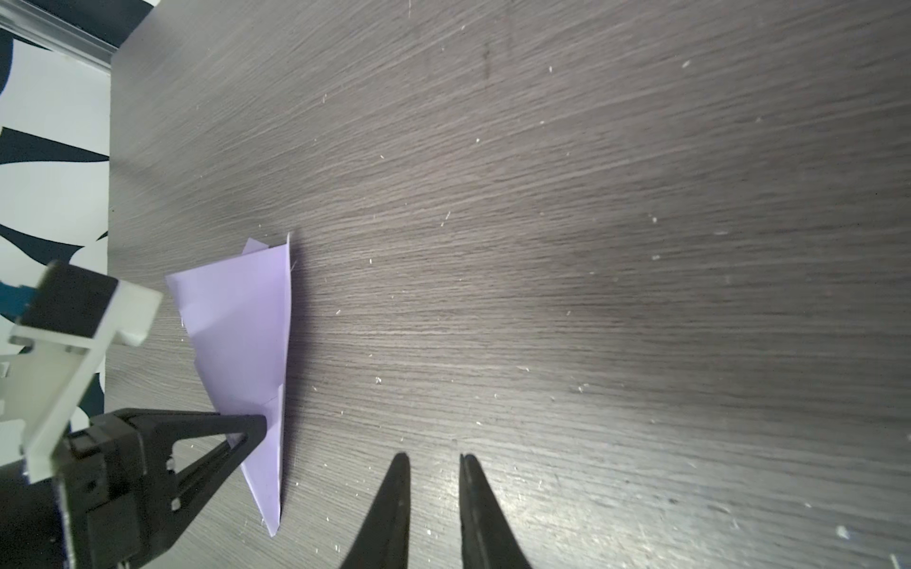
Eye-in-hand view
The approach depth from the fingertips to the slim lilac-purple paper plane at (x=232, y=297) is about 13.4 centimeters.
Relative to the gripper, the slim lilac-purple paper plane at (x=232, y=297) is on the left.
